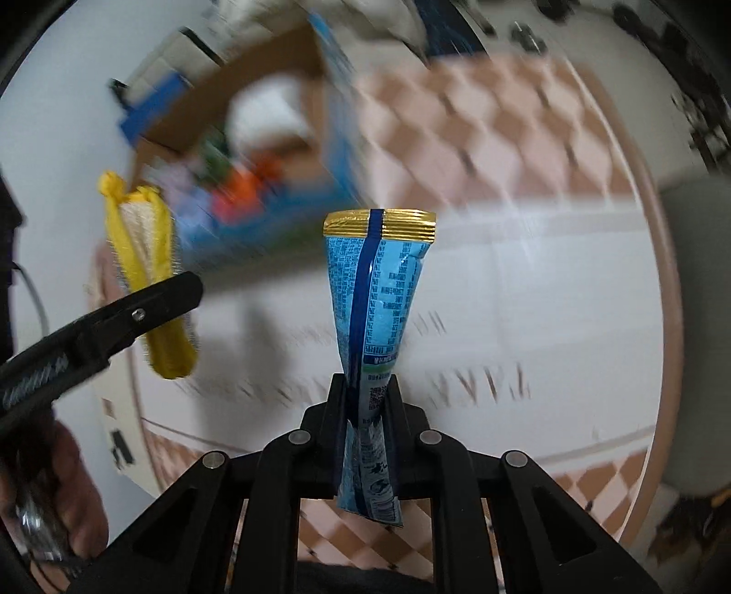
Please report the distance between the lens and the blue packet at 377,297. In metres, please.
0.080 meters

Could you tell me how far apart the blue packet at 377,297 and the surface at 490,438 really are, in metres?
0.195 meters

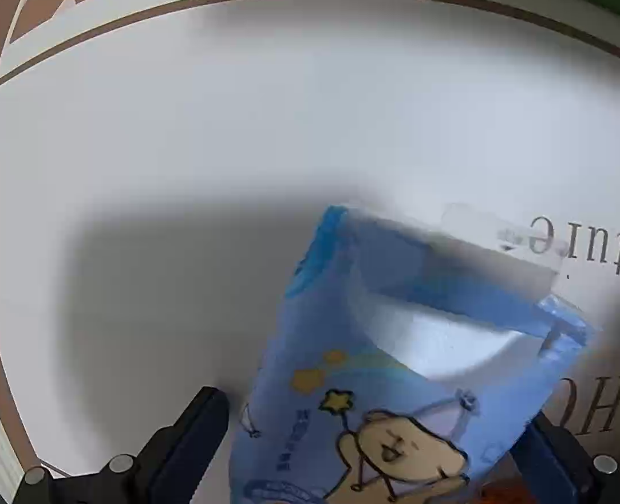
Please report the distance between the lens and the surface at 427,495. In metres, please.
0.074 meters

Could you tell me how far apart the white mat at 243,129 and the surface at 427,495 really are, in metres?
0.114 meters

